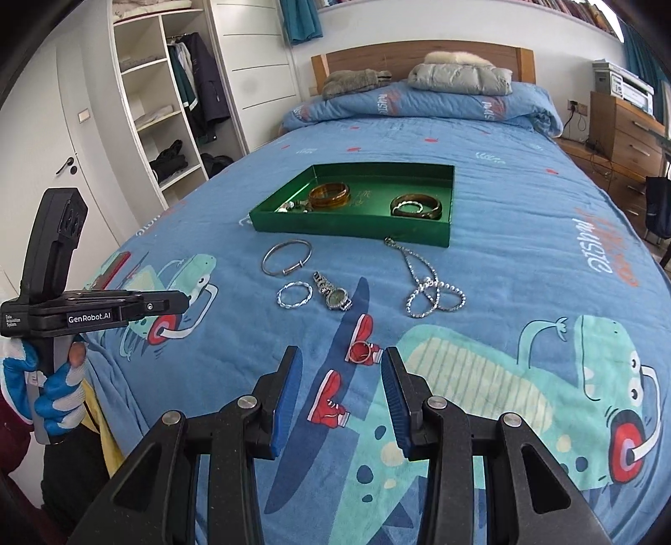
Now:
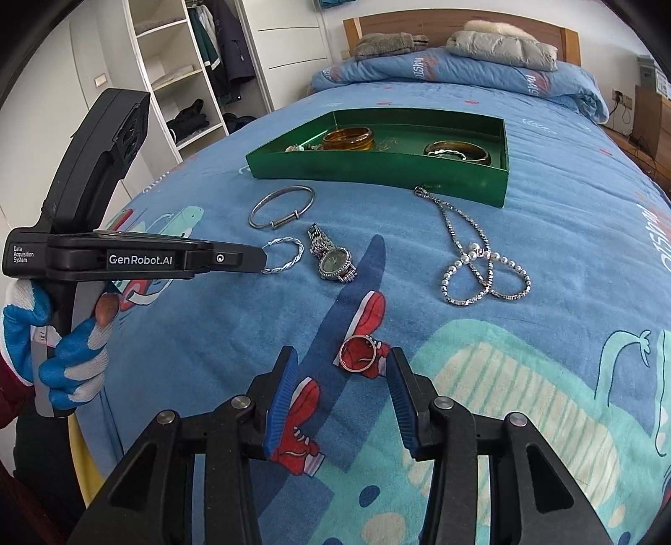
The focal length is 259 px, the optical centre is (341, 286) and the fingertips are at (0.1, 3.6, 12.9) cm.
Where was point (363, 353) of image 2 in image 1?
[363, 351]
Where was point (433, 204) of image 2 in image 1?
[398, 251]
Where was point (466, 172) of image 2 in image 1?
[421, 225]
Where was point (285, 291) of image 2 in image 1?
[306, 319]
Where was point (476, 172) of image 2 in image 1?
[428, 225]
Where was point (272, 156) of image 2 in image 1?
[272, 215]
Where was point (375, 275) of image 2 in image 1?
[364, 304]
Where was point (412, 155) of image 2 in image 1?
[382, 216]
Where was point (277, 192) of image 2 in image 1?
[280, 244]
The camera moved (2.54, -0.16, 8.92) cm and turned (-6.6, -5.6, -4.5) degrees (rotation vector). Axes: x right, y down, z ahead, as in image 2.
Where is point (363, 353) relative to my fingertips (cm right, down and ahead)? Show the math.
Same point in image 1: (363, 351)
Lens distortion: small
With the camera's turn undone = (363, 351) rotated by (6.6, 5.6, 4.5) degrees = (384, 323)
Disparity in y = 323 - 353 = -30 px
Pixels from centre = 323 - 286 = 37 px
Depth = (focal length * move down - pixels from centre * move ahead) / disparity = (259 * (-0.16) - 37 * 8.92) / (-30) = (-41.44 - 330.04) / (-30) = -371.48 / (-30) = 12.4 cm
Right of the camera = (x - centre x) * depth / focal length = (363 - 341) * 12.4 / 259 = 1.1 cm
Down from the camera = (y - centre y) * depth / focal length = (353 - 286) * 12.4 / 259 = 3.2 cm
Offset = (right, down, depth) - fingertips = (1.1, 3.2, 12.4) - (0.1, 3.6, 12.9) = (1.0, -0.4, -0.5) cm
Is that point where the fingertips would close? yes
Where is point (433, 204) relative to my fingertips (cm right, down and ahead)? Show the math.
Same point in image 1: (398, 251)
Lens distortion: too large to triangulate
Depth by eye: about 19.3 cm
Right of the camera: about 7.4 cm
Down from the camera: about -6.6 cm
Offset = (right, down, depth) - fingertips = (7.4, -6.6, 19.3) - (0.1, 3.6, 12.9) = (7.3, -10.2, 6.4) cm
Is that point where the fingertips would close? no
